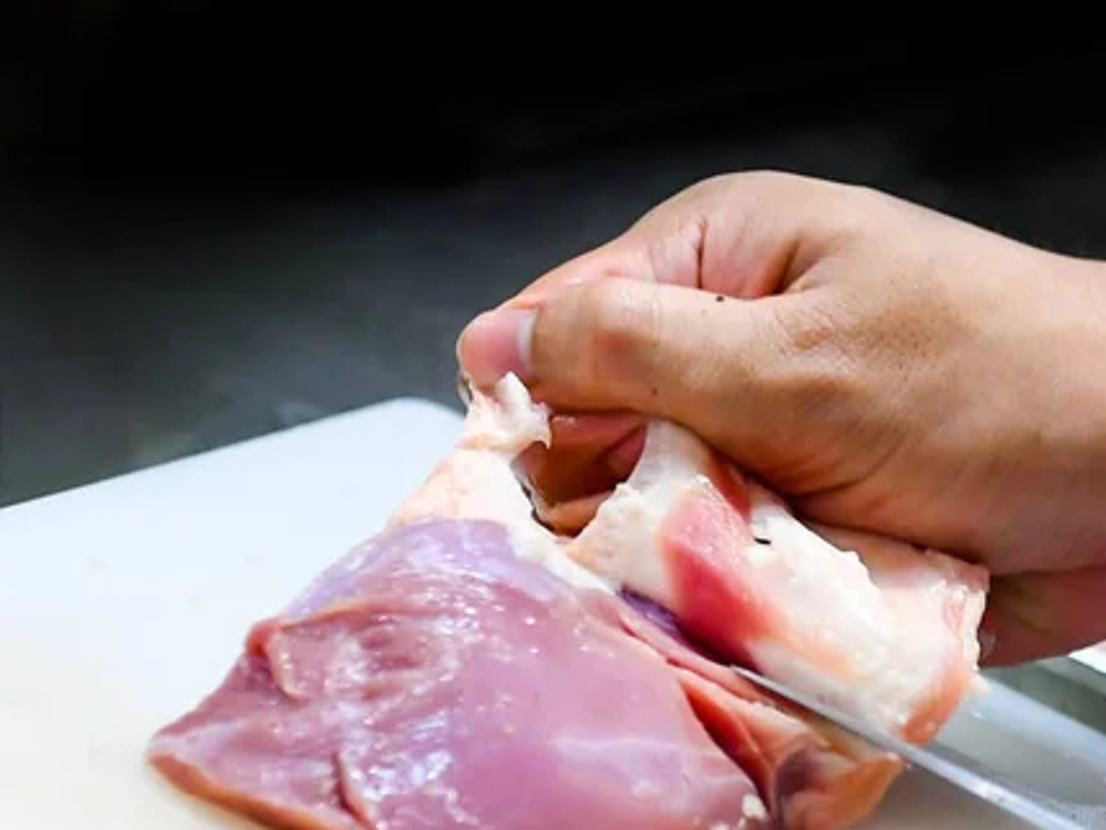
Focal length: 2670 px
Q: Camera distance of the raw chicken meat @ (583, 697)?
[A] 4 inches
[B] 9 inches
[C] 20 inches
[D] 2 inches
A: [C] 20 inches
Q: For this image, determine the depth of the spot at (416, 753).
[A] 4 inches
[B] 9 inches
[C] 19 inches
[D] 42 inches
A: [C] 19 inches
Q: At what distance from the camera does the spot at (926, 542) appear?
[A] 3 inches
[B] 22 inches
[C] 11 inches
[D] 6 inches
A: [B] 22 inches
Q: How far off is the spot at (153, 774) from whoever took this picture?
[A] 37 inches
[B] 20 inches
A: [B] 20 inches
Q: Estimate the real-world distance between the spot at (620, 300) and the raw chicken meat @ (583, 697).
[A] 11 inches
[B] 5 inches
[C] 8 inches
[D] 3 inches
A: [D] 3 inches
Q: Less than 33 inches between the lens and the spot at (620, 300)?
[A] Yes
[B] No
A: [A] Yes
